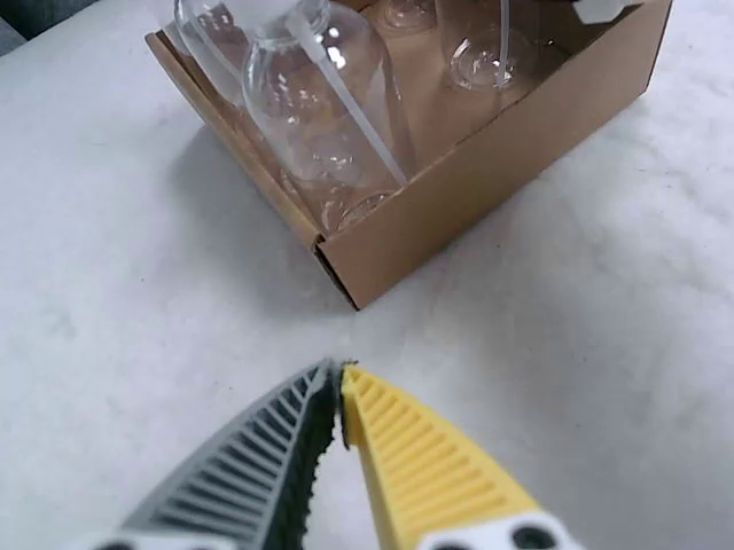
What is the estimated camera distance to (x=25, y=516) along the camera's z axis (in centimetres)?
22.1

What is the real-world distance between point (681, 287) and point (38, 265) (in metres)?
0.315

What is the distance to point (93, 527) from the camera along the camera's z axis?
0.208 m

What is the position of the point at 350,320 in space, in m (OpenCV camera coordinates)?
(-0.008, 0.018, 0.213)

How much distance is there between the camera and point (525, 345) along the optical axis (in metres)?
0.184

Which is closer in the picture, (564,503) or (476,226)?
(564,503)

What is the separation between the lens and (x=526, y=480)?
16.5cm

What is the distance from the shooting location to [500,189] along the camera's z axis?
0.693ft

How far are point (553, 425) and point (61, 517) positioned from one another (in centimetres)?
20.0

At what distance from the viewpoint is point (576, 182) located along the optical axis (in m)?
0.208

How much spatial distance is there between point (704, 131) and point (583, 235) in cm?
6.7

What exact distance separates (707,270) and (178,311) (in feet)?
0.716

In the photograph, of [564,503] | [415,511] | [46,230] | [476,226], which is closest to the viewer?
[415,511]

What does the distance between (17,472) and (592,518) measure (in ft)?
0.782

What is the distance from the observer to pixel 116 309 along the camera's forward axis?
0.260 m

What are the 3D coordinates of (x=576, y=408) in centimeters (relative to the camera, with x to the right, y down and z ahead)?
(6.7, 4.3, 16.9)

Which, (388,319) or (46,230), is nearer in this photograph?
(388,319)

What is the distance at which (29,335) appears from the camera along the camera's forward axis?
27.0 centimetres

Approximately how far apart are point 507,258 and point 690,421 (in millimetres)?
80

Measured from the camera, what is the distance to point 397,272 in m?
0.207

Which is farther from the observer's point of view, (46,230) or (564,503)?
(46,230)

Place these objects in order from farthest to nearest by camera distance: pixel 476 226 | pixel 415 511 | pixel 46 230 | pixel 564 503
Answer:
pixel 46 230 → pixel 476 226 → pixel 564 503 → pixel 415 511

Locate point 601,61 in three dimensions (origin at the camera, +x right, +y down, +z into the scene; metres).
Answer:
(0.087, -0.081, 0.194)
